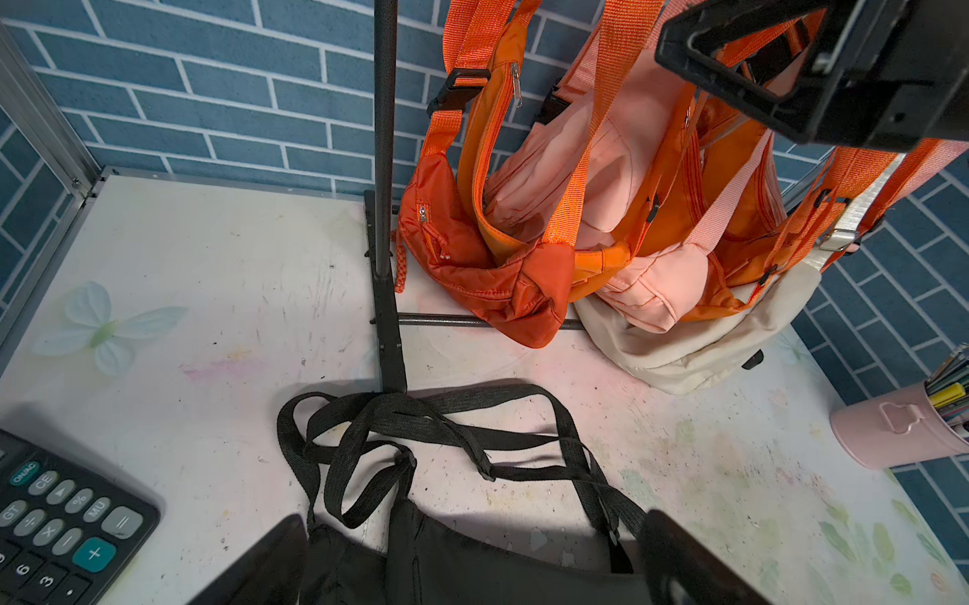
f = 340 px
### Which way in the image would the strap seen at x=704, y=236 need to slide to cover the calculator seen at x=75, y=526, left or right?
left

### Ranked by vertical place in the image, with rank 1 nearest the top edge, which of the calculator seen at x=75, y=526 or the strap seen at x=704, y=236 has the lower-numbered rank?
the strap

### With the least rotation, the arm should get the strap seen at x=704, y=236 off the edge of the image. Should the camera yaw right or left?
left

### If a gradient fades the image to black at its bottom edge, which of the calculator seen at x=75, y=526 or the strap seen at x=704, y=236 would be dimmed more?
the calculator

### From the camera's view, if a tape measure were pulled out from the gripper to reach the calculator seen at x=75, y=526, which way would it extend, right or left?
left

